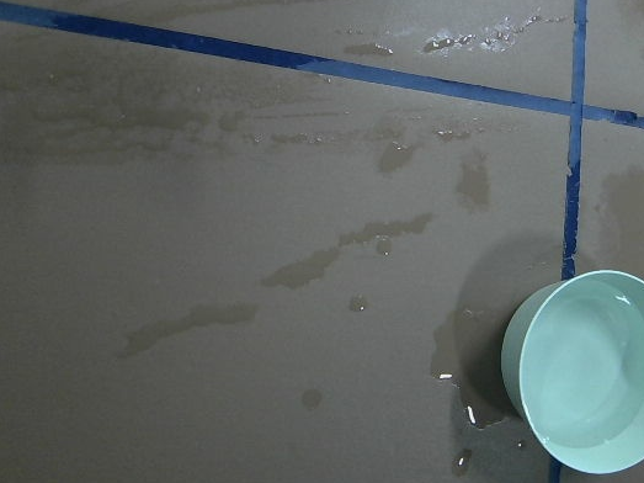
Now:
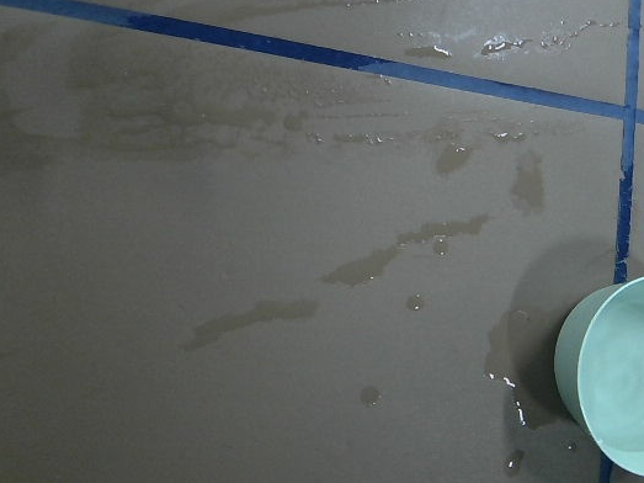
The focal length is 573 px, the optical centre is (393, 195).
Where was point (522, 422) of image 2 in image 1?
[471, 420]
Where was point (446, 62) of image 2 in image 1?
[387, 60]
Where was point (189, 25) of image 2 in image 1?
[117, 25]
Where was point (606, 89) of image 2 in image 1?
[552, 85]
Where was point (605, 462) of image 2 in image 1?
[553, 459]
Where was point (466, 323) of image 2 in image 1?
[410, 323]
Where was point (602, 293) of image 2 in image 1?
[546, 291]
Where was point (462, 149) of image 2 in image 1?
[405, 148]
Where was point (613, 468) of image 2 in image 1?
[562, 465]
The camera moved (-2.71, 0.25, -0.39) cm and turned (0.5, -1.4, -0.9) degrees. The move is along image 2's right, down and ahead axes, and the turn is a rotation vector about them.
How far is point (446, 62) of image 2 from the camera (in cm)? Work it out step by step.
Same point in image 1: (387, 60)
Lens distortion: small
Without the rotation = (387, 60) rotated by (-0.5, 1.4, 0.9) degrees = (403, 65)
Parallax in x = 403 - 446 = -43 px
Pixels from centre = 403 - 393 = 10 px
Depth = (focal length · move right - pixels from centre · move ahead) / parallax = (573 · (-2.71) - 10 · (-0.39)) / (-43) = (-1552.83 - (-3.9)) / (-43) = -1548.93 / (-43) = 36.0 cm
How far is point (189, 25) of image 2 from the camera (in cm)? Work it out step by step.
Same point in image 1: (117, 25)
Lens distortion: small
Without the rotation = (117, 25) rotated by (-0.5, 1.4, 0.9) degrees = (137, 28)
Parallax in x = 137 - 189 = -52 px
Pixels from centre = 137 - 393 = -256 px
Depth = (focal length · move right - pixels from centre · move ahead) / parallax = (573 · (-2.71) - (-256) · (-0.39)) / (-52) = (-1552.83 - 99.84) / (-52) = -1652.67 / (-52) = 31.8 cm
